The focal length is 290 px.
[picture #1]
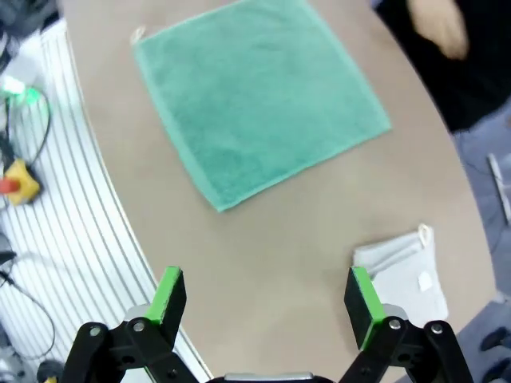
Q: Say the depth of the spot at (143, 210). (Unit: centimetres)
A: 41.5
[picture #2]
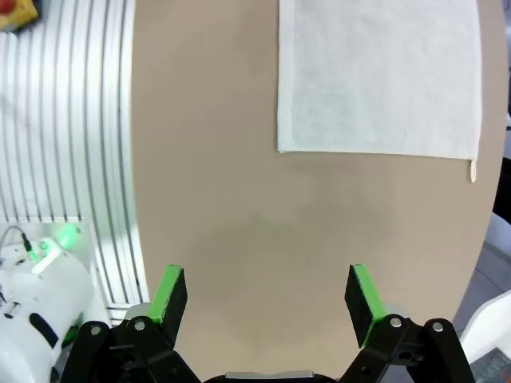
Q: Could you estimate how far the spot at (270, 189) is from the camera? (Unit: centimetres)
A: 33.0
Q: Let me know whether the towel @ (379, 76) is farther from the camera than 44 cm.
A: no
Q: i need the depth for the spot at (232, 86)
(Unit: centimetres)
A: 29.1
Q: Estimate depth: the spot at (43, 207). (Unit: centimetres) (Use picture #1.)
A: 52.6
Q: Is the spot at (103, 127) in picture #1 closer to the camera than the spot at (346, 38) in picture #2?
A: no
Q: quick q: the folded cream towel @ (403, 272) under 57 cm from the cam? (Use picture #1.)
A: yes
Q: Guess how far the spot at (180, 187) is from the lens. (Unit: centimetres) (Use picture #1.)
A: 42.3
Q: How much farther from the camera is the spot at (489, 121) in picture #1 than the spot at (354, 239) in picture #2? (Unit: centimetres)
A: 109.0
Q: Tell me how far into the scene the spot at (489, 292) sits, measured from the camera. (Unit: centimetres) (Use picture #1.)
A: 46.5
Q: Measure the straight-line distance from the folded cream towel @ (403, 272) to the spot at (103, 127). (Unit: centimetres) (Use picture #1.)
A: 55.3
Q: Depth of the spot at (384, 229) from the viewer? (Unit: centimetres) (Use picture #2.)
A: 37.4
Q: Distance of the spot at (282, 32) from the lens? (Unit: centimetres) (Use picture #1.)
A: 45.9
